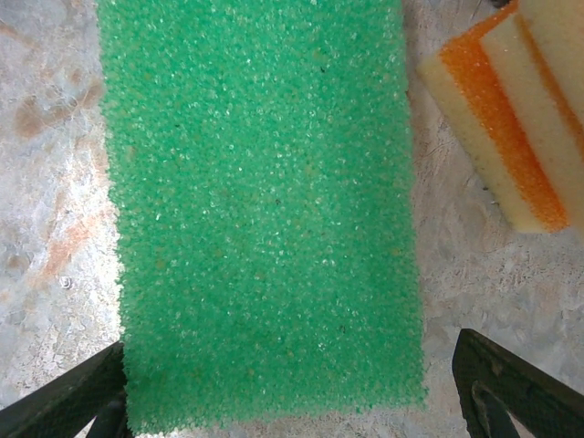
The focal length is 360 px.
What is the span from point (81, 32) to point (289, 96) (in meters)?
0.081

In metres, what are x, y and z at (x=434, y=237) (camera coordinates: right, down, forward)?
(0.049, 0.006, 0.125)

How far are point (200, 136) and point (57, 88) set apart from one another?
67 mm

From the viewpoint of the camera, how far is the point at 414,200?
0.125 meters

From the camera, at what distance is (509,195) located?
119mm

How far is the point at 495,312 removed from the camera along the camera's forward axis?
0.417ft

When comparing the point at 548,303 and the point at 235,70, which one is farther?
the point at 548,303

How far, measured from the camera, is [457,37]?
0.373 ft

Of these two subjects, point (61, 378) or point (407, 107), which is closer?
point (61, 378)

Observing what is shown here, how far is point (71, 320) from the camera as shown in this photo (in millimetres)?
115

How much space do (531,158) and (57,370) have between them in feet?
0.543

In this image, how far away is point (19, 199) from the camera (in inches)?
4.46

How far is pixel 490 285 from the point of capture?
0.127 meters

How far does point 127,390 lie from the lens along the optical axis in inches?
3.26

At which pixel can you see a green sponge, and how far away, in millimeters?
[265,210], 85 millimeters

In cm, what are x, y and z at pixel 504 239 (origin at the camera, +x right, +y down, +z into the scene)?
(7.5, 0.7, 12.7)

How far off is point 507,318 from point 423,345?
1.28 inches
